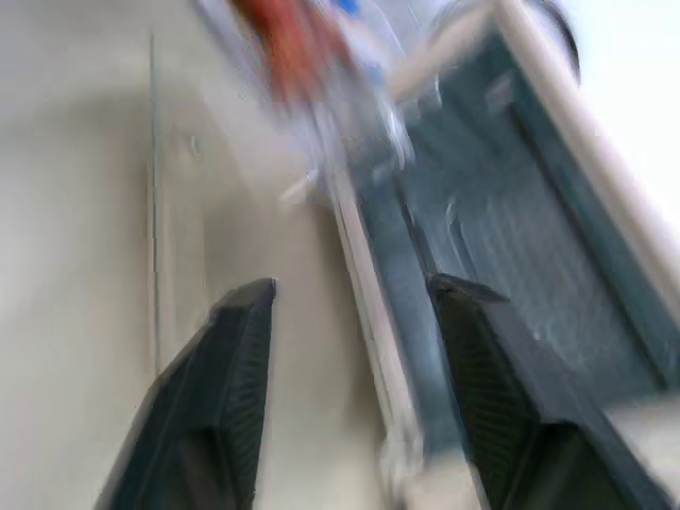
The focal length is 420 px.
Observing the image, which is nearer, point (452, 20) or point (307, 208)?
point (452, 20)

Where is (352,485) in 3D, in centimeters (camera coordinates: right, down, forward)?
(1.1, 14.1, 25.3)

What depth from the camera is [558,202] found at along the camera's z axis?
0.250 m

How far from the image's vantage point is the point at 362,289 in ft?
0.931

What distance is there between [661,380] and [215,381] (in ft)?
0.757

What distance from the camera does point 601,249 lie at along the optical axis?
22.0cm

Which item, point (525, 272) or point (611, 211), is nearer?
point (611, 211)

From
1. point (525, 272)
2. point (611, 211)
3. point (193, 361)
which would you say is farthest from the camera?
point (525, 272)

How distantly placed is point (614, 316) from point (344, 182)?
189mm

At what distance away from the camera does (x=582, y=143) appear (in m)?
0.213

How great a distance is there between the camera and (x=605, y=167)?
8.00 inches

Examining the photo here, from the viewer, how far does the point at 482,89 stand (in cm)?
28.1

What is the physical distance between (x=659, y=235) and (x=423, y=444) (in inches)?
6.48

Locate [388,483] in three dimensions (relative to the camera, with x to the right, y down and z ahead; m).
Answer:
(0.034, 0.146, 0.264)

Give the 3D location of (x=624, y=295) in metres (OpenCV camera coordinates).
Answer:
(0.150, 0.021, 0.214)

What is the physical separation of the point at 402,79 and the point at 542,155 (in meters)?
0.108

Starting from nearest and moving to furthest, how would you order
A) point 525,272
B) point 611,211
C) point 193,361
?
point 193,361 < point 611,211 < point 525,272

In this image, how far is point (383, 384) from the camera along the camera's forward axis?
260 mm

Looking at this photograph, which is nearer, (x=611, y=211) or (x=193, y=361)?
(x=193, y=361)

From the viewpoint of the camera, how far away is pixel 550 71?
0.746ft

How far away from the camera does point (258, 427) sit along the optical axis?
78 millimetres

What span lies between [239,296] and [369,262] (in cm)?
20.9
